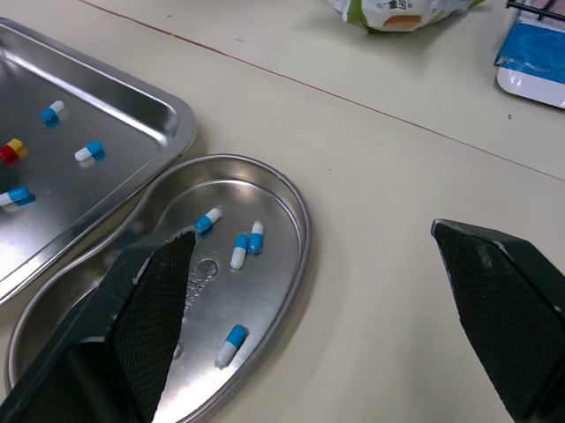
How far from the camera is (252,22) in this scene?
38.1cm

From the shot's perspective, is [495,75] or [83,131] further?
[495,75]

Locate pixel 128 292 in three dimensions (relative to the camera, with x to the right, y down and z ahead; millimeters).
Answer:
(-29, 15, 63)

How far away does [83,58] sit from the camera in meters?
0.30

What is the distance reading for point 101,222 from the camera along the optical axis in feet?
0.65

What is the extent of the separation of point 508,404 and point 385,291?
12.0 centimetres

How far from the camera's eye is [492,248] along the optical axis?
74 mm

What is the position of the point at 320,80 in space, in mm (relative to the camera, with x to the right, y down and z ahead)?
(33, -121, 315)

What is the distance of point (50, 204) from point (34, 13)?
0.29 m

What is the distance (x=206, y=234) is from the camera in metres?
0.21

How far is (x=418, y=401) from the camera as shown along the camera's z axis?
0.511ft

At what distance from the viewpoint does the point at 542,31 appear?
293mm

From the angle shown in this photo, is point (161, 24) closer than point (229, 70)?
No

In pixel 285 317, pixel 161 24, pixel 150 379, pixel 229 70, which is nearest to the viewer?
pixel 150 379

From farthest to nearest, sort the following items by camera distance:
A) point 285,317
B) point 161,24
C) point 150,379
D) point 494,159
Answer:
point 161,24 > point 494,159 > point 285,317 > point 150,379

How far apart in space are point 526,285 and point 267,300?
14.0cm

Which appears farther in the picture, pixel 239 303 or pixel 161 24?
pixel 161 24

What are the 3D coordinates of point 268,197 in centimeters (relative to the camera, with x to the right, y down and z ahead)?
(-1.0, -0.9, 22.1)

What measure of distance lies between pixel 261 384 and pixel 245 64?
0.916 feet

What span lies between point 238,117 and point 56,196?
143mm

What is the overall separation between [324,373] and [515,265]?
12.2 cm

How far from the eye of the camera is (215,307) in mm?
187

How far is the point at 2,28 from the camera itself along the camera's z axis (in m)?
0.33
